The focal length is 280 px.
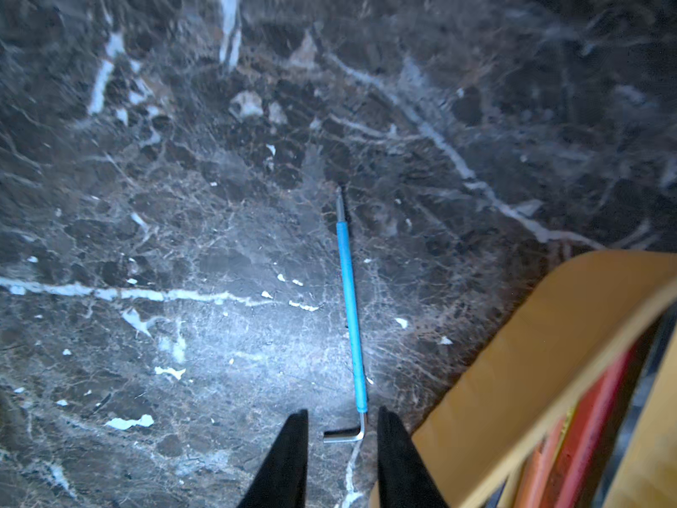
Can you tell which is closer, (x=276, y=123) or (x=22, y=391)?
(x=276, y=123)

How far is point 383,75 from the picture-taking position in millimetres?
147

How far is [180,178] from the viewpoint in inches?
6.21

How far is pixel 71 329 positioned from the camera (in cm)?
17.5

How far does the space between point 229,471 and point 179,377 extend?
0.234 ft

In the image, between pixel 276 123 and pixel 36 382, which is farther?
pixel 36 382

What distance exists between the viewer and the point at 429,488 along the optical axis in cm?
6.1

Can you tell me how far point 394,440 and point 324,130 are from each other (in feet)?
0.439

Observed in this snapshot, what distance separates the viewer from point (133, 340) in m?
0.175

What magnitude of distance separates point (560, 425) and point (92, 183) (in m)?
0.291

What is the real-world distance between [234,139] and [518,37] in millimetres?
152

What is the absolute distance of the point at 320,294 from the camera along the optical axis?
6.59 inches

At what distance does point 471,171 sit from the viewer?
154 millimetres

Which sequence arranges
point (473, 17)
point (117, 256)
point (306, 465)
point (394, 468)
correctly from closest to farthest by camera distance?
point (394, 468), point (306, 465), point (473, 17), point (117, 256)

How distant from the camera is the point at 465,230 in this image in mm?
160

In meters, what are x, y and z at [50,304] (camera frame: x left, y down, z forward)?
(0.175, 0.029, 0.172)

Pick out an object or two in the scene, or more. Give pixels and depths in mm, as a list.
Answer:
- thin hex key (350,308): 165 mm

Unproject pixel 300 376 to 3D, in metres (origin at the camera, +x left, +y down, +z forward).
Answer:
(0.024, 0.071, 0.177)
